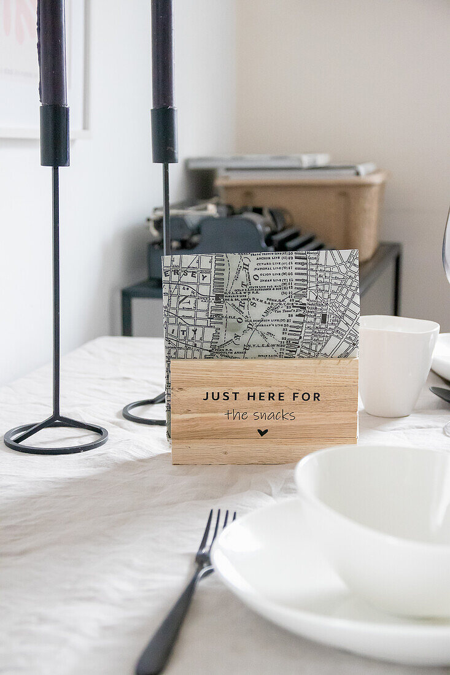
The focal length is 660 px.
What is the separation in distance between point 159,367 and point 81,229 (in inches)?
20.1

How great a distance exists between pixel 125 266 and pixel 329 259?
3.32 ft

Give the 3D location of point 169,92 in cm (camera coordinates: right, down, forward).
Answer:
(-6, -26, 70)

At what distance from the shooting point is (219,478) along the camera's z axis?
1.82ft

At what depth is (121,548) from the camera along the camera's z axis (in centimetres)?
44

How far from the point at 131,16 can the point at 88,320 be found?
70cm

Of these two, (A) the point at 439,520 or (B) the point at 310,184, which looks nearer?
(A) the point at 439,520

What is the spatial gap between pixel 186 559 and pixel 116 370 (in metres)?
0.52

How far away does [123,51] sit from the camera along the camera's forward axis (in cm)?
147

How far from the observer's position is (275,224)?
1.73 m

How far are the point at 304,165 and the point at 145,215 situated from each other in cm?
51

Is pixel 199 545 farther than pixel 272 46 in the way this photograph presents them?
No

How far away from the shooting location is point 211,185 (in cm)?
218

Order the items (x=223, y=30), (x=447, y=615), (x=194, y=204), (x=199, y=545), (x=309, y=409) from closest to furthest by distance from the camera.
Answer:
1. (x=447, y=615)
2. (x=199, y=545)
3. (x=309, y=409)
4. (x=194, y=204)
5. (x=223, y=30)

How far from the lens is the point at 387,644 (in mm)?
293

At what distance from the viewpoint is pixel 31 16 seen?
41.9 inches

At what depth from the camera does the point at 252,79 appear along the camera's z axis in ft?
7.84

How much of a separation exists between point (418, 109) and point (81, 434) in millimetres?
1970

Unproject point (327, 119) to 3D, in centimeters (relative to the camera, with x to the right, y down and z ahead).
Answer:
(36, -77, 235)

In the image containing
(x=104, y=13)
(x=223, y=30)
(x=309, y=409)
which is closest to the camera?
(x=309, y=409)

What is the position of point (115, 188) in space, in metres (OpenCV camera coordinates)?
(-0.25, -0.33, 1.48)

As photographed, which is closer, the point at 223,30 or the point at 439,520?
the point at 439,520

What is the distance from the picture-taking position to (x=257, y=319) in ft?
1.97
